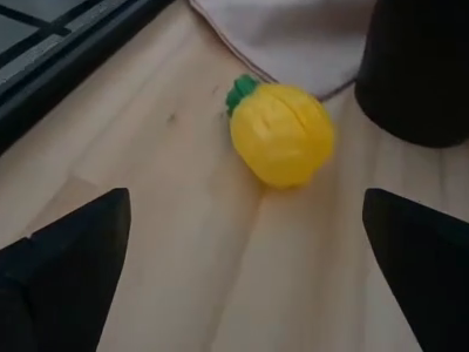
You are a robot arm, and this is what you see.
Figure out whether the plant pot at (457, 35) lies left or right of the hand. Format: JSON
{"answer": "right"}
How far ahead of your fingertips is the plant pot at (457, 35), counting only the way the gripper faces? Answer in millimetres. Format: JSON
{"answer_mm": 94}
